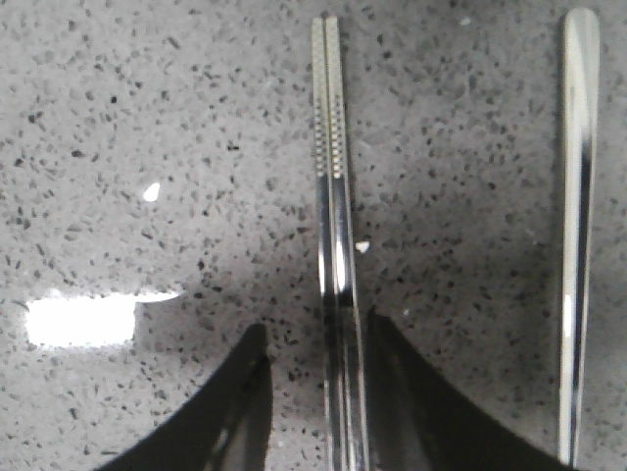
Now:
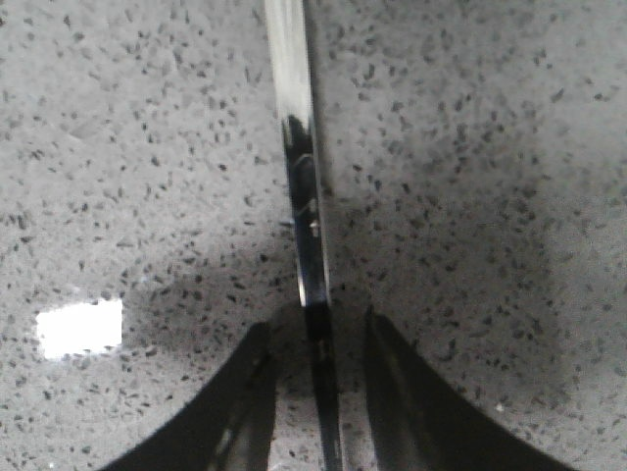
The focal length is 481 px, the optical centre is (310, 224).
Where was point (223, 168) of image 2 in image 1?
[495, 187]
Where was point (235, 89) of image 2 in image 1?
[519, 118]
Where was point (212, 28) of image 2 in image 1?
[509, 62]
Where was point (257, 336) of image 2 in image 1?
on the gripper
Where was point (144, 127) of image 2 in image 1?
[431, 141]
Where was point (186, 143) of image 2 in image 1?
[466, 161]
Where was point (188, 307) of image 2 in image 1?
[439, 310]
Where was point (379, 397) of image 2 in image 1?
on the gripper
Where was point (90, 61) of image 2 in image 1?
[396, 78]
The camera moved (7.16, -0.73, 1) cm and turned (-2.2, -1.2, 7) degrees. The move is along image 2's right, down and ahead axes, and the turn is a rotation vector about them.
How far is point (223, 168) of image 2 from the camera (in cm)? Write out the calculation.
Same point in image 1: (495, 187)
Lens distortion: small
Without the rotation = (495, 187) rotated by (2.2, 1.2, -7) degrees = (500, 145)
Parallax in x = 500 − 223 = 277 px
Pixels from centre = 500 − 310 = 190 px
Depth = (focal length × move right − pixels from centre × move ahead) / parallax = (481 × 7.16 − 190 × 1) / 277 = (3443.96 − 190) / 277 = 3253.96 / 277 = 11.7 cm
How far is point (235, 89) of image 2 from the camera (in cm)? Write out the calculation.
Same point in image 1: (519, 118)
Lens distortion: small
Without the rotation = (519, 118) rotated by (2.2, 1.2, -7) degrees = (517, 72)
Parallax in x = 517 − 235 = 282 px
Pixels from centre = 517 − 310 = 207 px
Depth = (focal length × move right − pixels from centre × move ahead) / parallax = (481 × 7.16 − 207 × 1) / 282 = (3443.96 − 207) / 282 = 3236.96 / 282 = 11.5 cm
